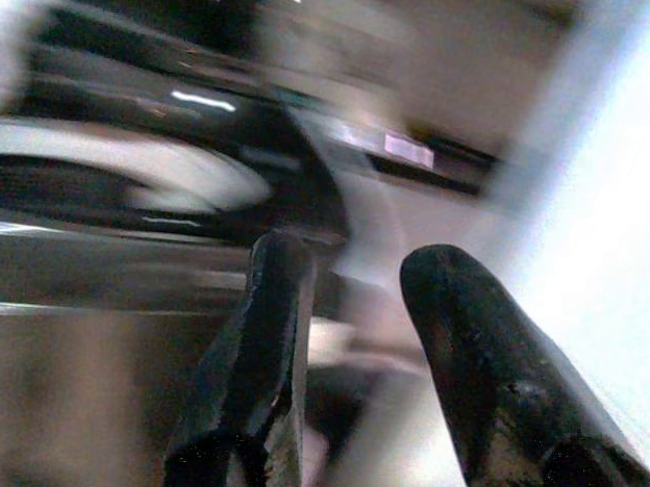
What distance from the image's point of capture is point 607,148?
23.2 cm

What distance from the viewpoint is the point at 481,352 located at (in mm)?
65

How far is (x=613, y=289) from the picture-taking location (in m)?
0.223

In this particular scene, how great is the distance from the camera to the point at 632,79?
0.225m

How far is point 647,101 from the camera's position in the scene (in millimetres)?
218

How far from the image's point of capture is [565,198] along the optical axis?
9.72 inches

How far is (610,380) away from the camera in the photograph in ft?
0.713

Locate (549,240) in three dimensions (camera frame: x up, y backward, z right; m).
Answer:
(0.002, -0.252, 0.135)

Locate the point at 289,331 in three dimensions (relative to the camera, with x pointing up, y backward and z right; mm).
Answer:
(-16, -75, -6)

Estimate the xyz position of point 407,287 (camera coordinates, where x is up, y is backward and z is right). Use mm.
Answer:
(-10, -92, 18)

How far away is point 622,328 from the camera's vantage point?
0.217 meters

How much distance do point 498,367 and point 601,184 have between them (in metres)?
0.220

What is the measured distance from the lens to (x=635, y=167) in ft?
0.725
